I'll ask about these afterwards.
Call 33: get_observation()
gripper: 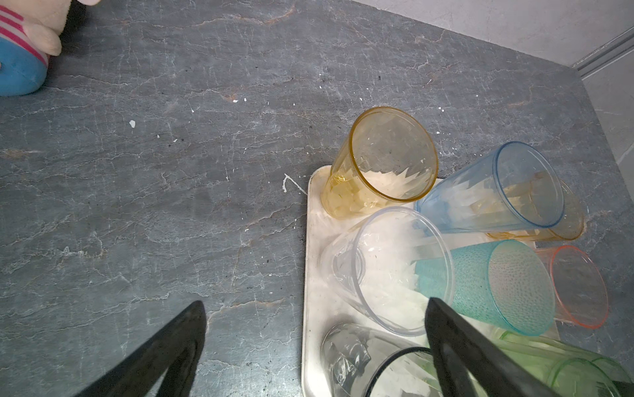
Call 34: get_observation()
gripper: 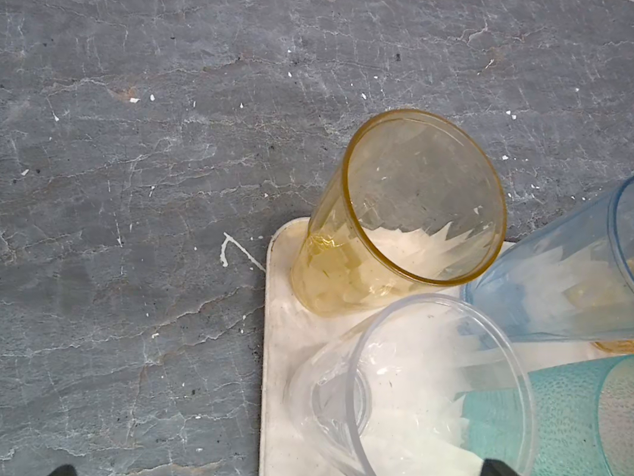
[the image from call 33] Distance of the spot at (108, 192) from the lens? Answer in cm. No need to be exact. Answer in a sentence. That's 25 cm.
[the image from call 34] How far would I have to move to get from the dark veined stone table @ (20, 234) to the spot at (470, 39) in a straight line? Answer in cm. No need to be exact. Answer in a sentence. It comes to 46 cm.
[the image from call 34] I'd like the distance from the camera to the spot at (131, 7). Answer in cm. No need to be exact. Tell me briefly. Maybe 34 cm.
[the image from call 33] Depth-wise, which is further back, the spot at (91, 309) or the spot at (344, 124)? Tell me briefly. Farther: the spot at (344, 124)
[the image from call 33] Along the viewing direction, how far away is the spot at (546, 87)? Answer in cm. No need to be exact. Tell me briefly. About 53 cm from the camera.
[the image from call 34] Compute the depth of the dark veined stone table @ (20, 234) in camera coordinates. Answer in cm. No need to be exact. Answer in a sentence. It's about 26 cm away.
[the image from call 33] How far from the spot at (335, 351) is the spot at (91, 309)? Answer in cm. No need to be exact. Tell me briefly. Estimated: 25 cm.
